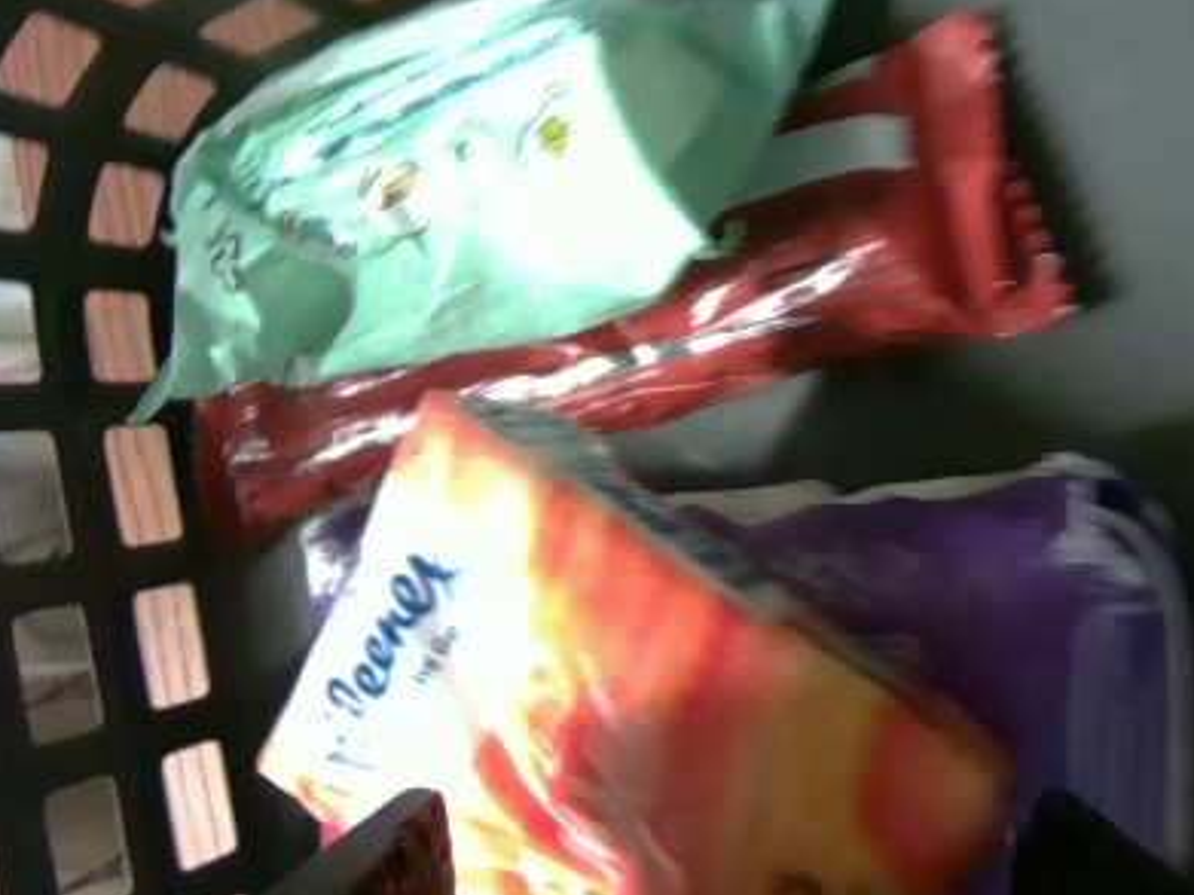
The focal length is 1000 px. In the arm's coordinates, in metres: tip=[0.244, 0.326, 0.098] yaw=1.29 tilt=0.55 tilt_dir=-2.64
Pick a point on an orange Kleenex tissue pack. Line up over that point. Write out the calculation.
Orange Kleenex tissue pack: pixel (728, 801)
Where the gripper would land: (721, 843)
Error right in the image: about 0.000 m
Error up in the image: about 0.004 m
Image right, in the arm's axes = (cos(yaw), sin(yaw)) = (cos(1.29), sin(1.29)) = (0.277, 0.961)
Image up, in the arm's axes = (-sin(yaw), cos(yaw)) = (-0.961, 0.277)
Move = error right * image right + error up * image up = 0.000 * (0.277, 0.961) + 0.004 * (-0.961, 0.277) = (-0.004, 0.001) m
Goal = tip + move = (0.244, 0.326) + (-0.004, 0.001) = (0.240, 0.327) m
Distance to move = sqrt((-0.004)^2 + 0.001^2) = 0.004 m
Lined up already (within 0.02 m)? 0.004 < 0.02, so yes
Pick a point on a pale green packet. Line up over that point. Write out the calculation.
Pale green packet: pixel (456, 190)
Where the gripper would land: (721, 843)
Error right in the image: about -0.060 m
Error up in the image: about 0.074 m
Image right, in the arm's axes = (cos(yaw), sin(yaw)) = (cos(1.29), sin(1.29)) = (0.277, 0.961)
Image up, in the arm's axes = (-sin(yaw), cos(yaw)) = (-0.961, 0.277)
Move = error right * image right + error up * image up = -0.060 * (0.277, 0.961) + 0.074 * (-0.961, 0.277) = (-0.088, -0.037) m
Goal = tip + move = (0.244, 0.326) + (-0.088, -0.037) = (0.156, 0.289) m
Distance to move = sqrt((-0.088)^2 + (-0.037)^2) = 0.095 m
Lined up already (within 0.02 m)? 0.095 >= 0.02, so no
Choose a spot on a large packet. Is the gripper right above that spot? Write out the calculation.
Large packet: pixel (890, 233)
Where the gripper would land: (721, 843)
Error right in the image: about 0.000 m
Error up in the image: about 0.069 m
Image right, in the arm's axes = (cos(yaw), sin(yaw)) = (cos(1.29), sin(1.29)) = (0.277, 0.961)
Image up, in the arm's axes = (-sin(yaw), cos(yaw)) = (-0.961, 0.277)
Move = error right * image right + error up * image up = 0.000 * (0.277, 0.961) + 0.069 * (-0.961, 0.277) = (-0.066, 0.019) m
Goal = tip + move = (0.244, 0.326) + (-0.066, 0.019) = (0.178, 0.345) m
Distance to move = sqrt((-0.066)^2 + 0.019^2) = 0.069 m
Lined up (within 0.02 m)? 0.069 >= 0.02, so no
